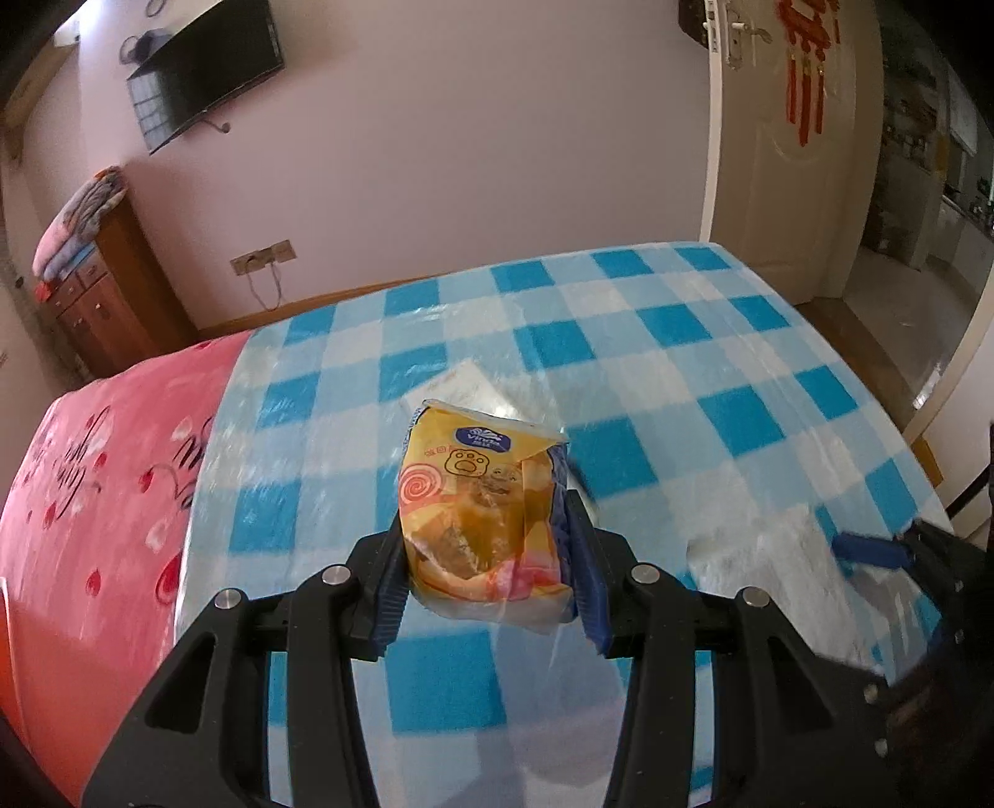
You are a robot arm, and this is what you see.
**Question:** i wonder if the crinkly yellow snack wrapper is wider than 100 mm
(yes/no)
**Answer:** no

**Question:** Which of these is closer to the viewer: the blue-checked plastic-covered table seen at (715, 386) or the crinkly yellow snack wrapper? Reply in plain English.
**Answer:** The crinkly yellow snack wrapper is nearer.

